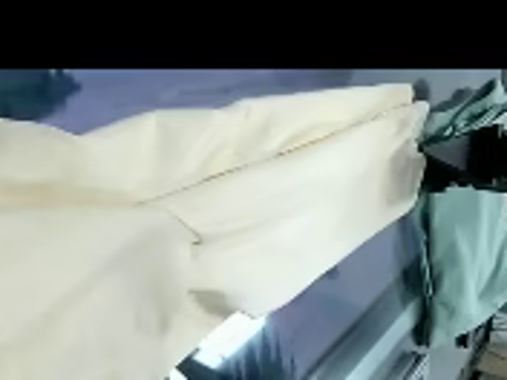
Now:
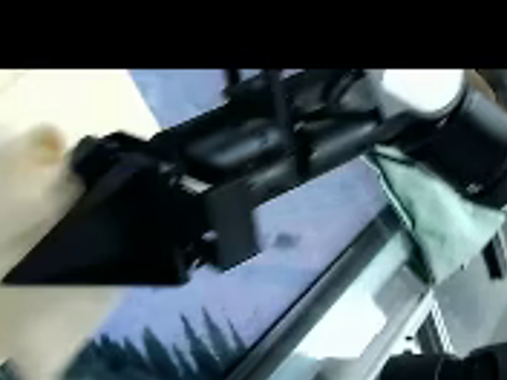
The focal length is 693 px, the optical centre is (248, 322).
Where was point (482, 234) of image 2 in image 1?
[483, 316]
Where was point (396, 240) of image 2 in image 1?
[413, 305]
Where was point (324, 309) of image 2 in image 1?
[353, 362]
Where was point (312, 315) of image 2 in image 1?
[344, 367]
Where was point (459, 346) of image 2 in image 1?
out of view
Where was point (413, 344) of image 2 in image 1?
out of view
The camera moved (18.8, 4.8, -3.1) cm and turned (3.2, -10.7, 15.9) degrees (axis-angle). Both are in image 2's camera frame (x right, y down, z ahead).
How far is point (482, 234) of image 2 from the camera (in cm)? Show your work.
Match in image 1: (483, 316)
Lens distortion: small
With the camera's turn undone = (483, 316) rotated by (-3.2, 10.7, -15.9) degrees = (630, 267)
Shift in x = 630 − 482 = 148 px
Pixels from centre = 630 − 248 = 382 px
Depth = (focal length × move right − pixels from centre × move ahead) ÷ shift = (693 × 18.8 − 382 × (-3.1)) ÷ 148 = (13028.4 − (-1184.2)) ÷ 148 = 14212.6 ÷ 148 = 96.0 cm
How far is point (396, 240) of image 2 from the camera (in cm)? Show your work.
Match in image 1: (413, 305)
Lens distortion: small
With the camera's turn undone = (413, 305) rotated by (-3.2, 10.7, -15.9) degrees = (549, 277)
Shift in x = 549 − 396 = 153 px
Pixels from centre = 549 − 248 = 301 px
Depth = (focal length × move right − pixels from centre × move ahead) ÷ shift = (693 × 18.8 − 301 × (-3.1)) ÷ 153 = (13028.4 − (-933.1)) ÷ 153 = 13961.5 ÷ 153 = 91.3 cm
